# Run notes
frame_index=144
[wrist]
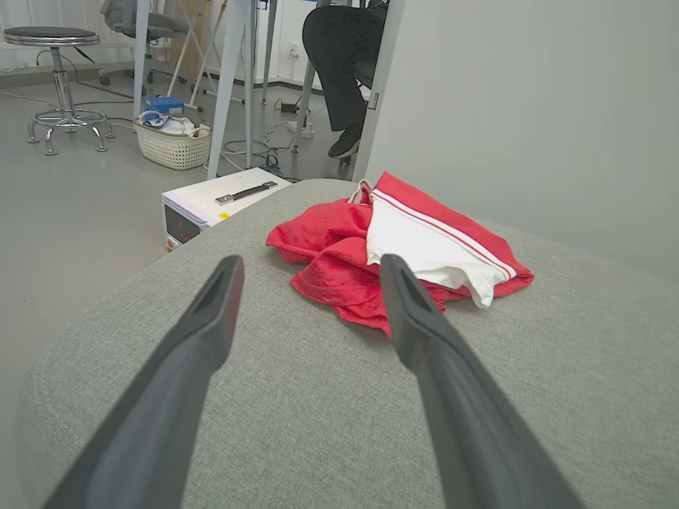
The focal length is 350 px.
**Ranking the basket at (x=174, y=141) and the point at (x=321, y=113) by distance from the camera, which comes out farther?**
point at (x=321, y=113)

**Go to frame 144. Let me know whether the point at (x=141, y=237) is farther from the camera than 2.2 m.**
no

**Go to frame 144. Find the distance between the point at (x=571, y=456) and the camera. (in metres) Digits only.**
0.234

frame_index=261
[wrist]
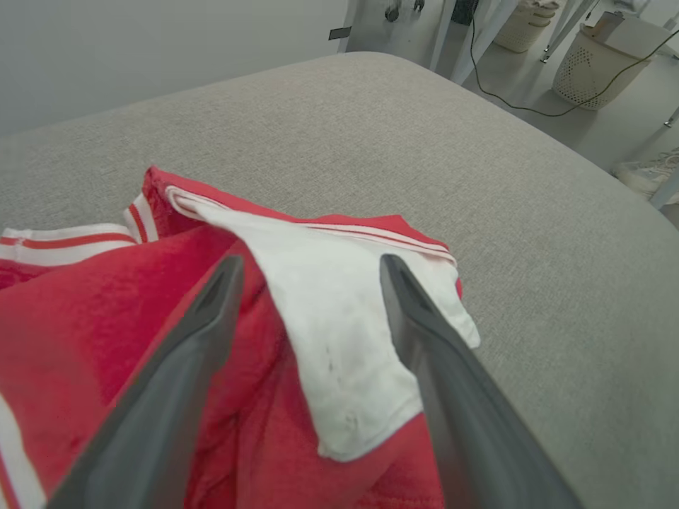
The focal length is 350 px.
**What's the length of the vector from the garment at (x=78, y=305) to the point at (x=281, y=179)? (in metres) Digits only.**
0.169

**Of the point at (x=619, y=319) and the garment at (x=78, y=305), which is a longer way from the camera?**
point at (x=619, y=319)

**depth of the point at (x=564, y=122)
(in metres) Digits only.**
1.688

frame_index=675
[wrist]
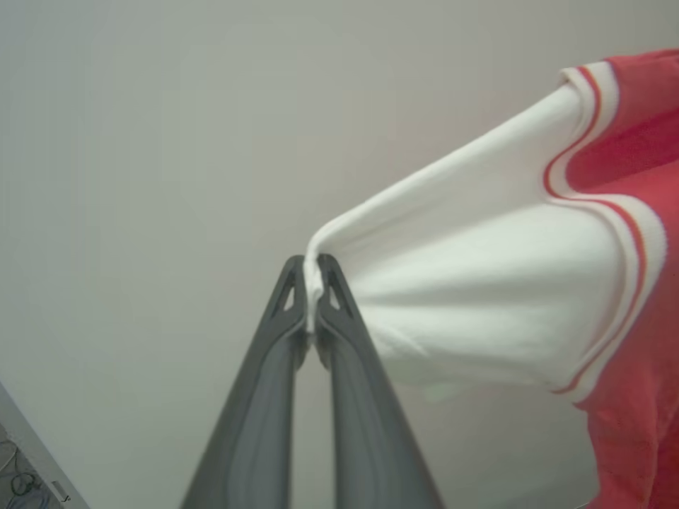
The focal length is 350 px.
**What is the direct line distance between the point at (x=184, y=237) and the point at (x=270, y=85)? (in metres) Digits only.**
0.143

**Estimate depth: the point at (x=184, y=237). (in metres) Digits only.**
0.283

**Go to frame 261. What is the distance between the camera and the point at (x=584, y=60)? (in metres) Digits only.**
1.735

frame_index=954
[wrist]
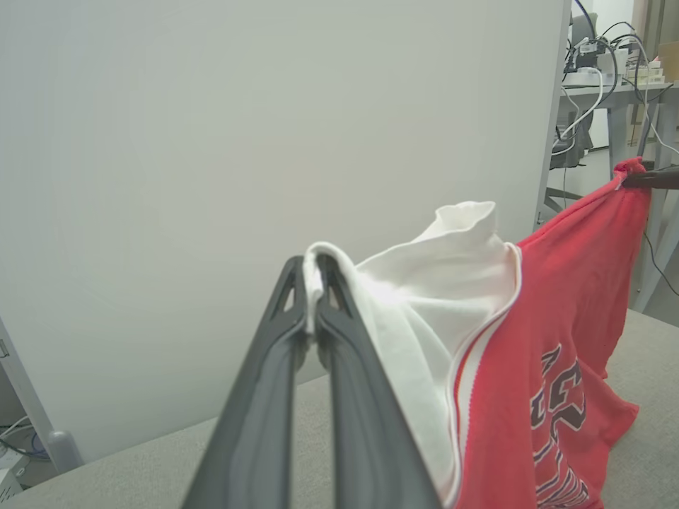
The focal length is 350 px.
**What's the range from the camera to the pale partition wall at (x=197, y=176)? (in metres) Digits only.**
0.554

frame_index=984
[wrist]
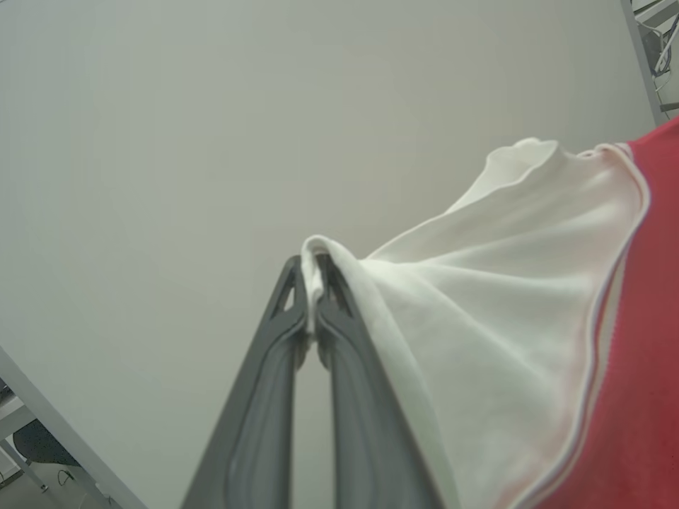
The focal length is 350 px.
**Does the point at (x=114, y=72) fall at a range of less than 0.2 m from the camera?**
no

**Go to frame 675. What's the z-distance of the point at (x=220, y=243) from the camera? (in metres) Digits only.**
0.291

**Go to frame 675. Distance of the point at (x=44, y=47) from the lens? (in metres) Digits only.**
0.220

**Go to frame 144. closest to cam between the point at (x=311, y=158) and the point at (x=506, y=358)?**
point at (x=506, y=358)

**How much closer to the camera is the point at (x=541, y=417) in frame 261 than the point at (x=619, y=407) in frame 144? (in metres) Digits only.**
0.063

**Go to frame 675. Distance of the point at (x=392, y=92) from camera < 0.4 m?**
yes

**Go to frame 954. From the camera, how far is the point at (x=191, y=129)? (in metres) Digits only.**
0.527

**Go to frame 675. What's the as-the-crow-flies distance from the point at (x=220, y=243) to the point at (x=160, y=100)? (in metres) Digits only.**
0.122

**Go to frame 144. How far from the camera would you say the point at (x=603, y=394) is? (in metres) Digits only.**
0.273

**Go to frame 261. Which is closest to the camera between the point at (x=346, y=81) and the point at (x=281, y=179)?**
point at (x=281, y=179)

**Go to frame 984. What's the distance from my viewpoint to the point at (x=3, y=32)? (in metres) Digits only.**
0.299

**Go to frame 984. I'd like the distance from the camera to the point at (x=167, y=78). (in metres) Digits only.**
0.361

